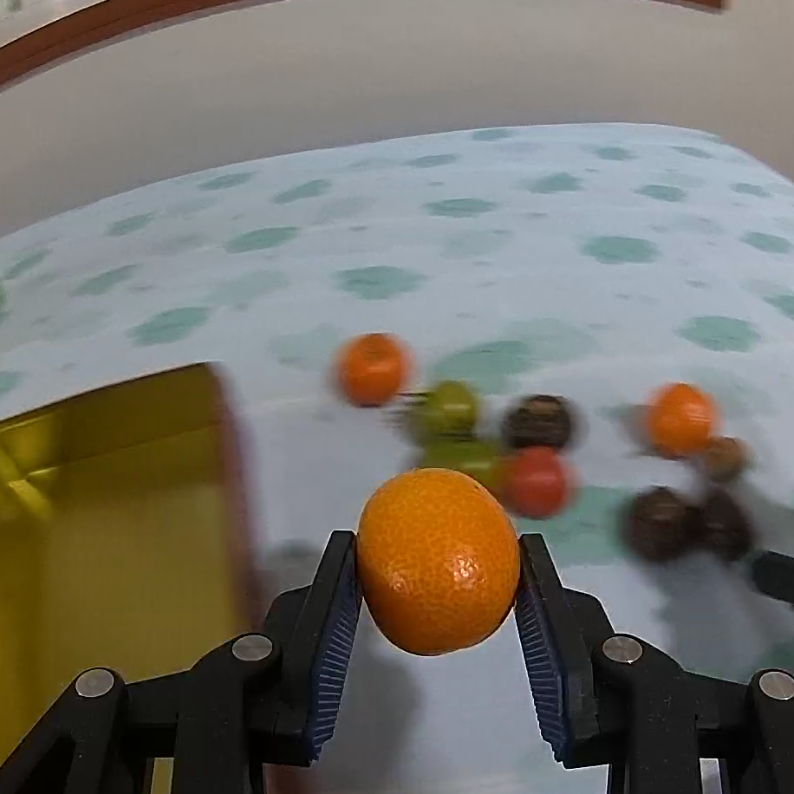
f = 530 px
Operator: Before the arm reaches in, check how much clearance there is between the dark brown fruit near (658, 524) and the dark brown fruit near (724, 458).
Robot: 0.035 m.
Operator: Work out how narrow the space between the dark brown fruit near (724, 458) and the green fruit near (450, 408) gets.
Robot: 0.121 m.
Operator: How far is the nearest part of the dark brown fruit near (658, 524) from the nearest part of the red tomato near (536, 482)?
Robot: 0.027 m.
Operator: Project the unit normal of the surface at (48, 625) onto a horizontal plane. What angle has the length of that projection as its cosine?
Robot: 89 deg.
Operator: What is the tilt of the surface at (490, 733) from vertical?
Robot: 90 deg.
